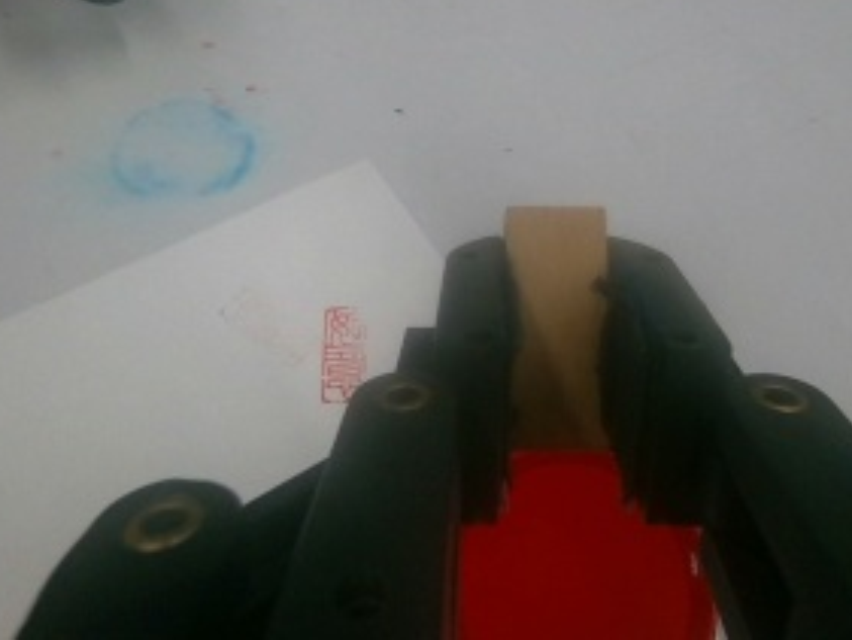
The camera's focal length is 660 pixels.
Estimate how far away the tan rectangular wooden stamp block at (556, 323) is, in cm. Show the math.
Actual span: about 3.5 cm
Opposite edges: (556, 207), (556, 447)
Span in the image = 447 - 207 = 240 px
Depth = focal length * actual span / span in the image = 660 * 3.5 / 240 = 9.6 cm
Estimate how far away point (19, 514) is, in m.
0.174
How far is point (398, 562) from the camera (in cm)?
5.2
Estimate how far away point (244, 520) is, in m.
0.063
